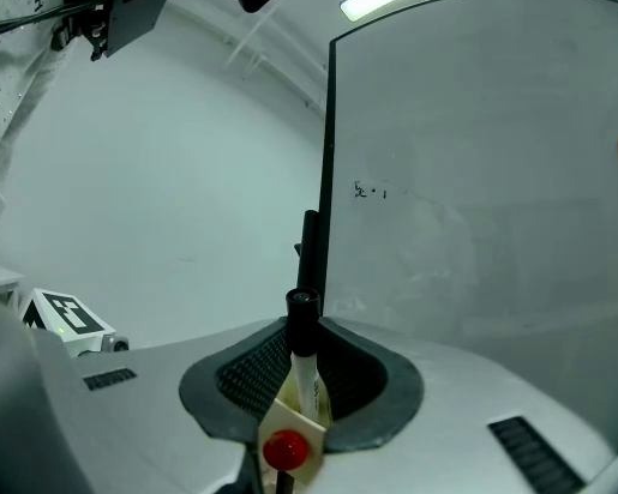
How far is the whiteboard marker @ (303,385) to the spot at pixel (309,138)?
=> 268.6 cm.
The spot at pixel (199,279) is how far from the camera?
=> 122.8 cm.
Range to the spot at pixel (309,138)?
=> 226.2 cm.
